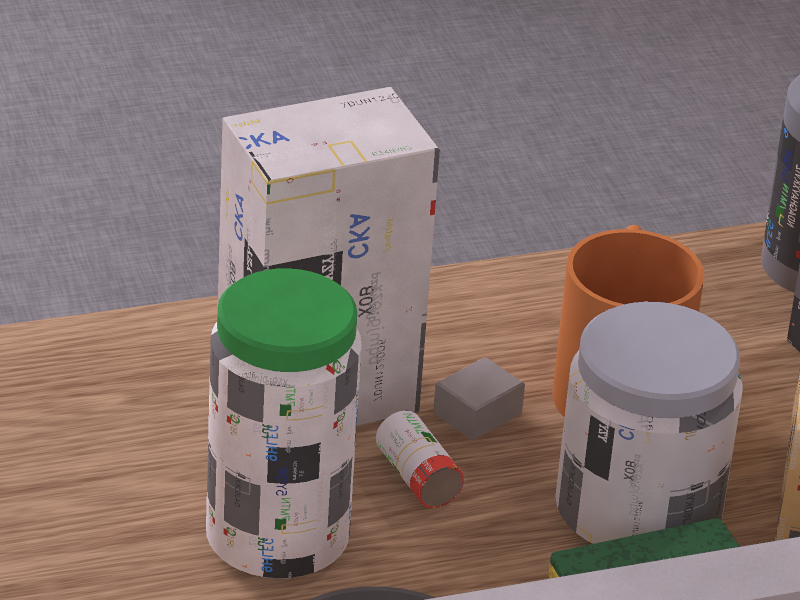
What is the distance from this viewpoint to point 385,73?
3003 mm

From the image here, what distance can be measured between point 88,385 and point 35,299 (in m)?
1.100

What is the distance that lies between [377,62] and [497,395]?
150.0cm

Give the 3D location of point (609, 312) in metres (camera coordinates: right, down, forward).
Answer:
(0.104, 0.006, 1.474)

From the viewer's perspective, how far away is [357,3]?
3112mm

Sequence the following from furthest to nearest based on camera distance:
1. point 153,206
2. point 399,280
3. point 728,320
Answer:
1. point 153,206
2. point 728,320
3. point 399,280

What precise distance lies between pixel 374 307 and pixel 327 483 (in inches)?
4.94

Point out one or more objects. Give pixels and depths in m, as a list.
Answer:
- battery [419,459]: 1.501 m
- block [478,398]: 1.547 m

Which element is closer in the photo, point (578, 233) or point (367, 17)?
point (578, 233)

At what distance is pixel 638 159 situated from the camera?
290.2 cm

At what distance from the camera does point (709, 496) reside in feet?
4.822

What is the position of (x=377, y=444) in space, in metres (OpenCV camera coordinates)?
(-0.012, 0.075, 1.533)

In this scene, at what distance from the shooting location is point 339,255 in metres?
1.485

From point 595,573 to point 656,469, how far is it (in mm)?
679

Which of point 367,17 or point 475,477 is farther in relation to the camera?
point 367,17

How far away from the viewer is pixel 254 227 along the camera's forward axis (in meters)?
1.471

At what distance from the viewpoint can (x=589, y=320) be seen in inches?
60.09

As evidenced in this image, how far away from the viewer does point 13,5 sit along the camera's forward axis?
10.069 feet
